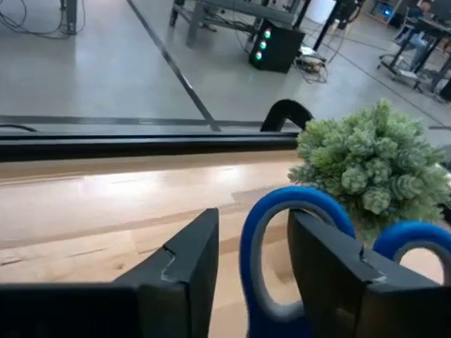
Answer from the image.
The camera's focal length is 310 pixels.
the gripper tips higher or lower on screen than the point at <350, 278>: Higher.
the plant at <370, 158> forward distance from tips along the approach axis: 16 centimetres.
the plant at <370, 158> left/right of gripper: Right.
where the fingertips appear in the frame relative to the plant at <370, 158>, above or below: Below.
